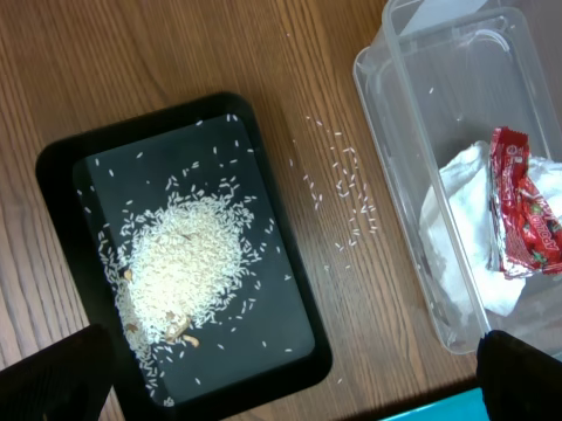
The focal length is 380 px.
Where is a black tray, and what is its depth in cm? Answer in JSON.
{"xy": [248, 373], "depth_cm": 36.9}
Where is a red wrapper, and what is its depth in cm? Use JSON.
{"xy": [533, 247], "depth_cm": 33.2}
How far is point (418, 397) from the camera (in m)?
0.391
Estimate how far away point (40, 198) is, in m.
0.347
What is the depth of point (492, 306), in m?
0.370
